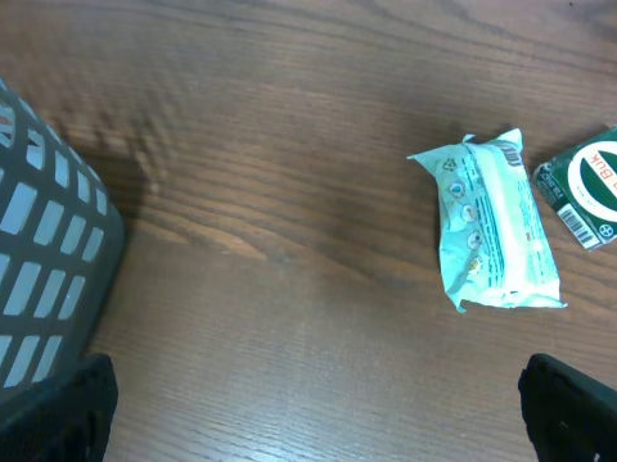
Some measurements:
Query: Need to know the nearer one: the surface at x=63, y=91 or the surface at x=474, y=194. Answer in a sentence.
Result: The surface at x=474, y=194 is nearer the lens.
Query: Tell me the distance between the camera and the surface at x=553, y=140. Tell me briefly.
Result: Looks like 302mm.
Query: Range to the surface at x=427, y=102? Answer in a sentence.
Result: Its depth is about 323mm.
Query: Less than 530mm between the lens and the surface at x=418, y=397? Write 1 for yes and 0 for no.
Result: 1
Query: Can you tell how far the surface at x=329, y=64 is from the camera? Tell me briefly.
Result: 342mm from the camera.
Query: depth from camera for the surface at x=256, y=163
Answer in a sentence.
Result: That's 323mm.
